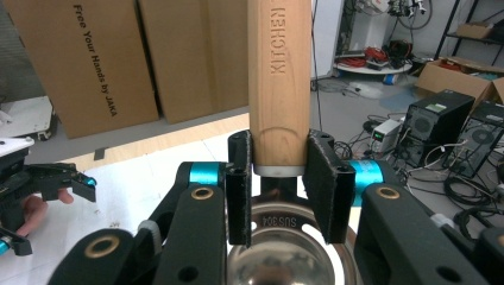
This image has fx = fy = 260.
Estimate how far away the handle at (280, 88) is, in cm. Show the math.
Real size ≈ 2.5 cm
Endpoints: (249, 88), (309, 88)
Size in pixels = 309 - 249 = 60 px
Depth = focal length × real size / size in pixels = 260 × 2.5 / 60 = 10.8 cm
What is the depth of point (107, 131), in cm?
183.7
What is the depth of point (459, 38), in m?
2.401
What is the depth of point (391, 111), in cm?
214.4
